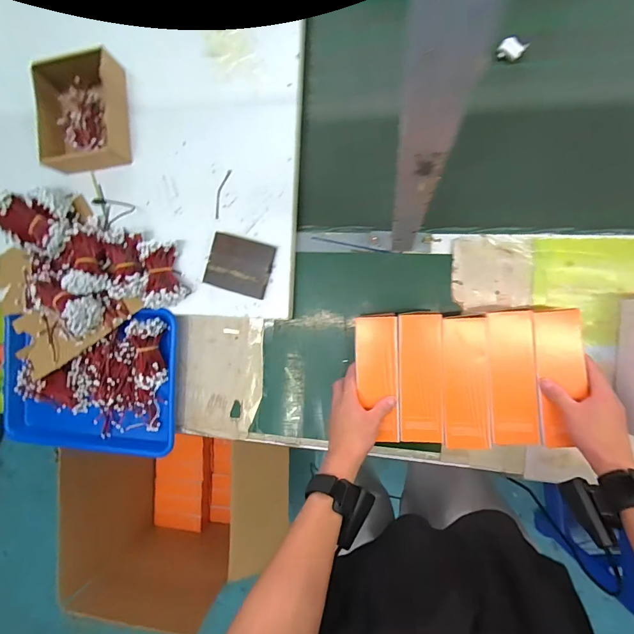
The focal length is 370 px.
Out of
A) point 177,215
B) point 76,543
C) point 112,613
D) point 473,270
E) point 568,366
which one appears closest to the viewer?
point 568,366

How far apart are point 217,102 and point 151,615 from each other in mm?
1542

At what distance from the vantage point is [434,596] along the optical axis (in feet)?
1.24

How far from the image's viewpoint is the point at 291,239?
576 millimetres

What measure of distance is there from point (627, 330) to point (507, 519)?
29.3cm

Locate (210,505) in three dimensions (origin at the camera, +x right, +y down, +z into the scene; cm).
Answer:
(-37.4, 66.4, 131.5)

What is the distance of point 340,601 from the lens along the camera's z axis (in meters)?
0.42

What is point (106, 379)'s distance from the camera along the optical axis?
0.61 meters

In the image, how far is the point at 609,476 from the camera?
15.30 inches

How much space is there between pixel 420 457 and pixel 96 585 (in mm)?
1145

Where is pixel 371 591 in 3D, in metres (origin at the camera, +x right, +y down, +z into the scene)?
(0.057, 0.291, 0.396)

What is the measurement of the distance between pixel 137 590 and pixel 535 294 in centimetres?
146.0

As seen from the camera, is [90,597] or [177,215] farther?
[90,597]

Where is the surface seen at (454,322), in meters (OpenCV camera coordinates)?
(0.185, 0.007, 0.506)

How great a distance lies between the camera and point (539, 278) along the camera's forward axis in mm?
531

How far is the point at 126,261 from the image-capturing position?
568 millimetres

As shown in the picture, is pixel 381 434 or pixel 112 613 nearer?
pixel 381 434

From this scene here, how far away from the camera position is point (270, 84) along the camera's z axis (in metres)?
0.58

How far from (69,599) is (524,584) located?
1242mm

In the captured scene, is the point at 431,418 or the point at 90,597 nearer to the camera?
the point at 431,418

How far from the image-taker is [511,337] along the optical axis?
19.21 inches

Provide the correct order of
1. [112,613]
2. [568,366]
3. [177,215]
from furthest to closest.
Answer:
[112,613] → [177,215] → [568,366]

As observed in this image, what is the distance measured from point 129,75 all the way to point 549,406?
79.8 cm
